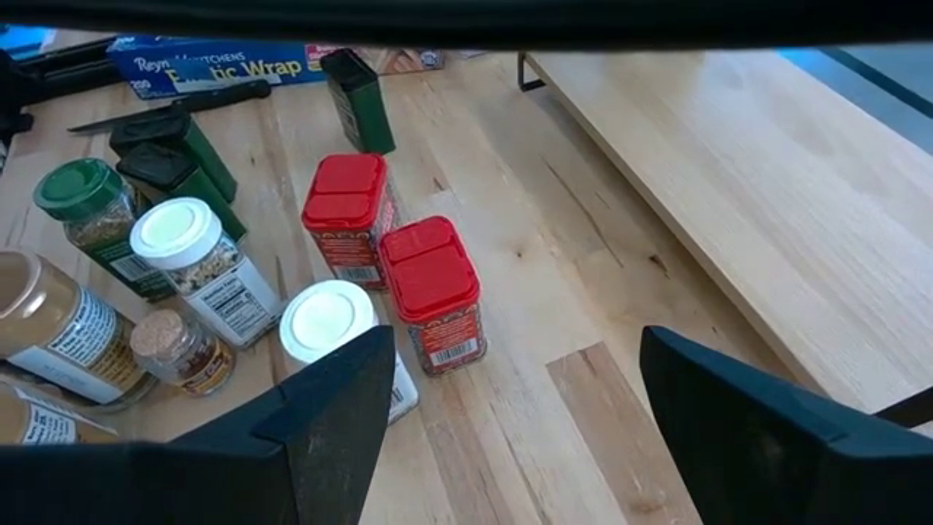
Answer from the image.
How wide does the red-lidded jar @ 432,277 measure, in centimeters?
4.6 centimeters

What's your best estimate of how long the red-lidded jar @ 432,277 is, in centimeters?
9.4 centimeters

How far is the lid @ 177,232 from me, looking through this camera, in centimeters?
26.0 centimeters

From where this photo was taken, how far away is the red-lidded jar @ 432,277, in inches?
10.3 inches

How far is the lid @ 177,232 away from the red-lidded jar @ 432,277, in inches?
5.6 inches

